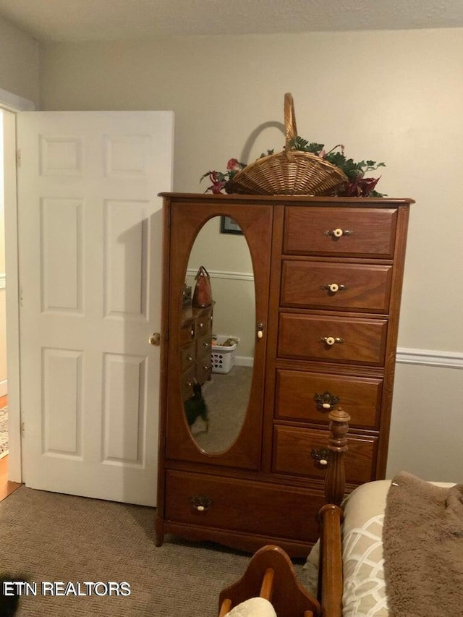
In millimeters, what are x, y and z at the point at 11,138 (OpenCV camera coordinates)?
(-1116, -861, 2406)

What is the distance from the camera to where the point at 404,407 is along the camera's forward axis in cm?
238

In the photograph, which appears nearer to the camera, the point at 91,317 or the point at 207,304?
the point at 207,304

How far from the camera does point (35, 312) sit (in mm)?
2484

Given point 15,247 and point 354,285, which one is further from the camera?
point 15,247

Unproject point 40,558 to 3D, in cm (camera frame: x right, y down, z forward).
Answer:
(-82, 108, 205)

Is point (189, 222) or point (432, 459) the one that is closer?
point (189, 222)

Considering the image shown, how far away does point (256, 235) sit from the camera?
1.89 metres

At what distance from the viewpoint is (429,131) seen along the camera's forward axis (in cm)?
222

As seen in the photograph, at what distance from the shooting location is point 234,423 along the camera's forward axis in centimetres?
203

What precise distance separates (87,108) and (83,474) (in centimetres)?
194

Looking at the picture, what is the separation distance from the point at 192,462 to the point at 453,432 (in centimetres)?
131

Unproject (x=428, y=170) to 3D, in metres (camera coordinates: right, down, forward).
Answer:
(0.93, -0.65, 2.24)

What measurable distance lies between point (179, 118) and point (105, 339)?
119cm

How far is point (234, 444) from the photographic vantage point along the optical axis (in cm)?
202

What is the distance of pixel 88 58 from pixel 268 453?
2.17 metres

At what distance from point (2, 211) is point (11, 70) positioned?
5.42ft

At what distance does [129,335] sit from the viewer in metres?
2.39

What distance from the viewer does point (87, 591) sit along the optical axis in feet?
6.20

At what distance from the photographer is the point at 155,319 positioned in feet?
7.69

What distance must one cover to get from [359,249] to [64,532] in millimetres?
1854
